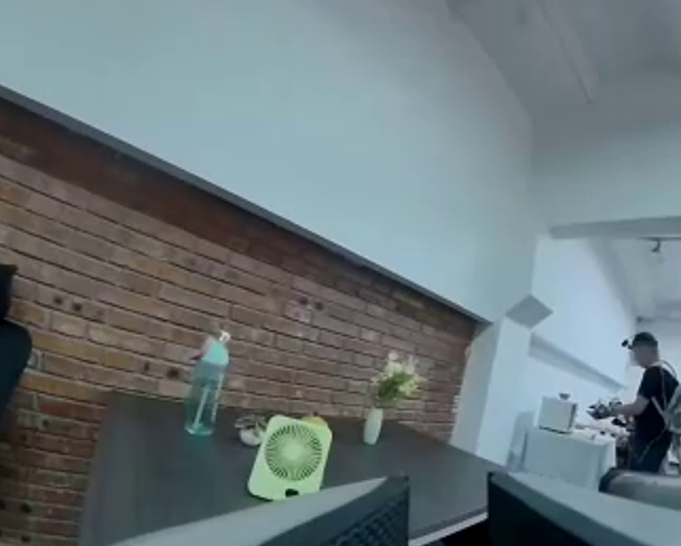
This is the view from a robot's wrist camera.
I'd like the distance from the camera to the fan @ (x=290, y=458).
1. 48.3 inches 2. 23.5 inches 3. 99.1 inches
2

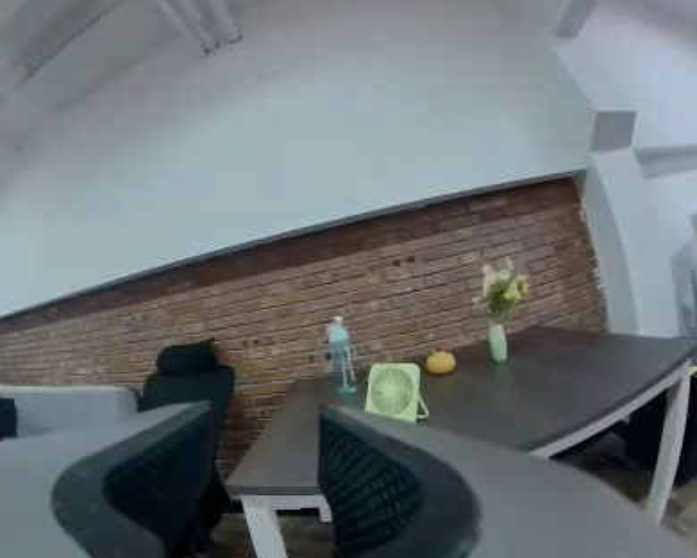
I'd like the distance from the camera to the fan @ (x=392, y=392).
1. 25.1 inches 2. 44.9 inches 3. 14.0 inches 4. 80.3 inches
1

